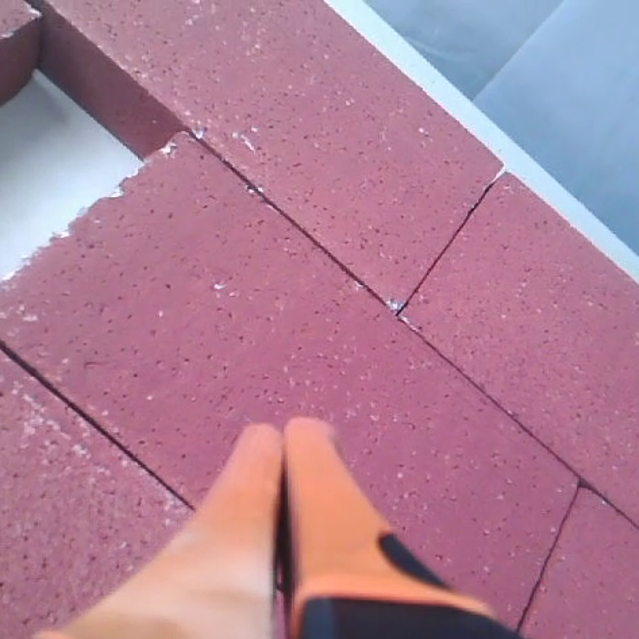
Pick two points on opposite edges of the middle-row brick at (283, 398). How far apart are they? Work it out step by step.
Physical size ≈ 23.4 cm
Edge pixels: (75, 223), (524, 601)
Size in the image = √((524 - 75)² + (601 - 223)²) = 587 px
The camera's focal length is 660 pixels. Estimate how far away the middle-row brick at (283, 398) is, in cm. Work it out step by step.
Distance = focal length × physical size / size in the image = 660 × 23.4 / 587 = 26.3 cm
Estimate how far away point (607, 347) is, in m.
0.333
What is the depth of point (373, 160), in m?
0.325
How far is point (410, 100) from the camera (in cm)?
34.7
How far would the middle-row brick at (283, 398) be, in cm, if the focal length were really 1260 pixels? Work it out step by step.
Distance = focal length × physical size / size in the image = 1260 × 23.4 / 587 = 50.2 cm
